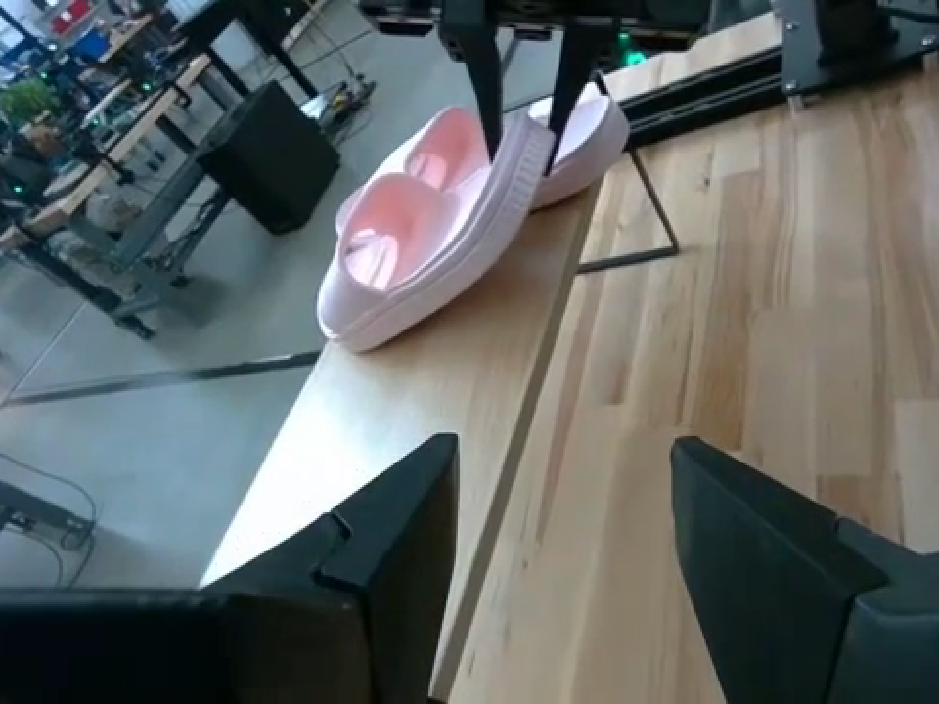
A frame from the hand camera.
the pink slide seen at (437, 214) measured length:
18.5 centimetres
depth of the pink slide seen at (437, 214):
42.0 centimetres
